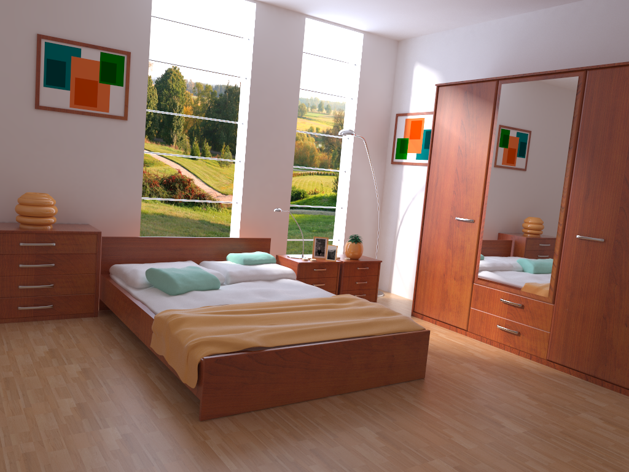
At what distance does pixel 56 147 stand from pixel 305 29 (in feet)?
13.3

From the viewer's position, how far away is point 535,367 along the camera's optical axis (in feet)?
12.0

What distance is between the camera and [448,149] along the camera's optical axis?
176 inches

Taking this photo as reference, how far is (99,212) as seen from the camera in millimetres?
4218

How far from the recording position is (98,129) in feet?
13.6

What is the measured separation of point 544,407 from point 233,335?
5.73 feet

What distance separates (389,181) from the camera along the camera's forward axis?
5719 millimetres

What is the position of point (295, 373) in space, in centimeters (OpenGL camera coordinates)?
(-9, -69, -272)

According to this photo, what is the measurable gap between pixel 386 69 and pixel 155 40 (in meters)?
2.73

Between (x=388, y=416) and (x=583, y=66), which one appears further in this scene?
(x=583, y=66)

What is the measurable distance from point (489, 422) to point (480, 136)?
7.46ft

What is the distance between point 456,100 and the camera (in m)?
4.39

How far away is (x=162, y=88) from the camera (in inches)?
253

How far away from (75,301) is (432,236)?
2815 millimetres

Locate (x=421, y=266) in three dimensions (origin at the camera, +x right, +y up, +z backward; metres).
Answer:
(0.92, -0.26, -4.70)

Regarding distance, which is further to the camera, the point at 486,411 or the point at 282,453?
the point at 486,411

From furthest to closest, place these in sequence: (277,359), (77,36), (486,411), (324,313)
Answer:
(77,36) → (324,313) → (486,411) → (277,359)

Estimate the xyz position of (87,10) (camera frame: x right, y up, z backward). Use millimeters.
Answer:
(-1656, 1647, -3974)

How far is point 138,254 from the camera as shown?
4.18m

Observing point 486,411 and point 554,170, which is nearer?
point 486,411

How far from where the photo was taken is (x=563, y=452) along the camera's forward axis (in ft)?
8.15

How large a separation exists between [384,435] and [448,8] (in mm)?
3491

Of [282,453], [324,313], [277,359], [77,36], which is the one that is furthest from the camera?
[77,36]
